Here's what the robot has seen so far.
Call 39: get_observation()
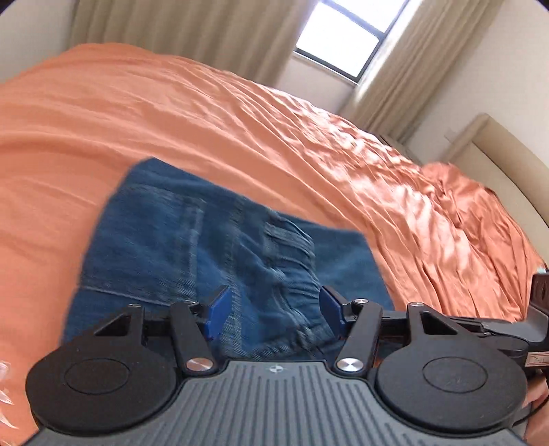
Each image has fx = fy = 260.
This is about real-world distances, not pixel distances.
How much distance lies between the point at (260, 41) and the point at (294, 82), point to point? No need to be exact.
0.39 m.
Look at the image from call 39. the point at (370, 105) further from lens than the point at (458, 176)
Yep.
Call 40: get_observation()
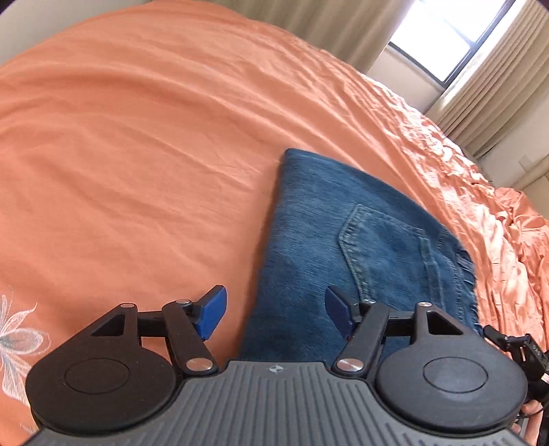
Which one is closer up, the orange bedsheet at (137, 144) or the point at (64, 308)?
The point at (64, 308).
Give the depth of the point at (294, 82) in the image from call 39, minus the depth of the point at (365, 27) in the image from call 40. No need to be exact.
0.47 m.
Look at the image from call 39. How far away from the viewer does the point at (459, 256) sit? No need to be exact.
0.65 m.
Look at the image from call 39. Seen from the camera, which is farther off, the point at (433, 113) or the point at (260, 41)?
The point at (433, 113).
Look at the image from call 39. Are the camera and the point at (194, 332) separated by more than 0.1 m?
Nope.
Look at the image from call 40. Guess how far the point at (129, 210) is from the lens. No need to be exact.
0.18 m.
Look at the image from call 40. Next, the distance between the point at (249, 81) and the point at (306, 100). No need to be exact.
0.10 m.
